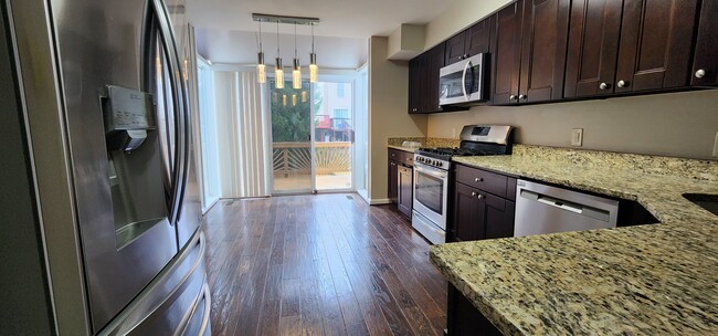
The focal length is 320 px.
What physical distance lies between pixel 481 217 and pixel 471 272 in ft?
6.52

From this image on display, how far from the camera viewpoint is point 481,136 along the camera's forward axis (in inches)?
126

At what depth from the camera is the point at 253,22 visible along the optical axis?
3475 millimetres

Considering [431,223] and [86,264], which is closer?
[86,264]

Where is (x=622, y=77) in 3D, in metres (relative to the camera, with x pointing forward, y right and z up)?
(1.70, 1.42, 0.48)

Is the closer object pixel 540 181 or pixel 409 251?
pixel 540 181

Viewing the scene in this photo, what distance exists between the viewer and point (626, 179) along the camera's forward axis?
1.67 meters

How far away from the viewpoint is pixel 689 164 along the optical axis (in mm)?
1637

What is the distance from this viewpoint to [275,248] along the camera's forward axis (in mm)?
3031

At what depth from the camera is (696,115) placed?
164cm

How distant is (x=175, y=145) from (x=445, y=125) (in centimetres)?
356

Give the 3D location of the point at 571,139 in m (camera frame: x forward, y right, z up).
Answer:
(2.33, 1.57, 0.21)

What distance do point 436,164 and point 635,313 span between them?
258cm

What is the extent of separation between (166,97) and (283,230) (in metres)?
2.71

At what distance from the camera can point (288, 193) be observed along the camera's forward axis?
5441 mm

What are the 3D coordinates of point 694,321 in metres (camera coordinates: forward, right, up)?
(0.46, 0.49, -0.22)

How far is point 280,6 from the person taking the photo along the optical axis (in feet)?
10.2

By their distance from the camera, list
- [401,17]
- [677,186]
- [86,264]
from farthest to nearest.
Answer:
1. [401,17]
2. [677,186]
3. [86,264]

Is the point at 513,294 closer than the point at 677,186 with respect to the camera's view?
Yes

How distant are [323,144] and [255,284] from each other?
133 inches

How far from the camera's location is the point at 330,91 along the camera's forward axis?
210 inches

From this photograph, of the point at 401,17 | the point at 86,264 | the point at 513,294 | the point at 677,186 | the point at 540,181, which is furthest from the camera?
the point at 401,17

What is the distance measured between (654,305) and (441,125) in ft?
12.6
